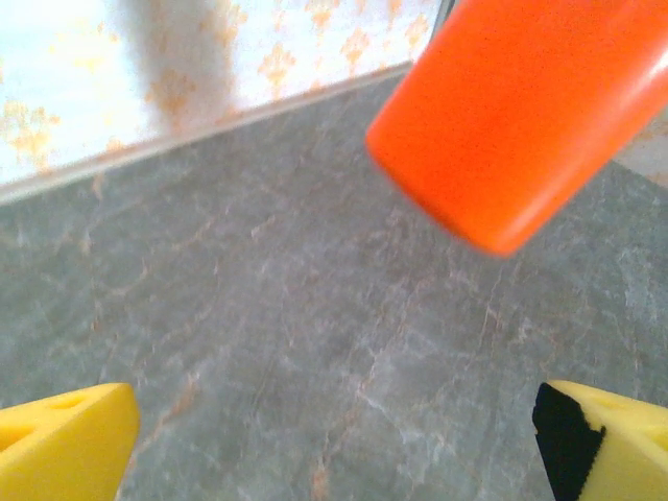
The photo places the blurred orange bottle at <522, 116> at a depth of 8.8 cm.
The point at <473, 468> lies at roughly 26.1 cm from the camera.
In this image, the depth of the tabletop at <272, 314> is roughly 31.7 cm.
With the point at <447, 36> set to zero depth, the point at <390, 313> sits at 23.5 cm.
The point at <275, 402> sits 27.2 cm from the camera.
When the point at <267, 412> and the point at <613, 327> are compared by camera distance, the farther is the point at <613, 327>.
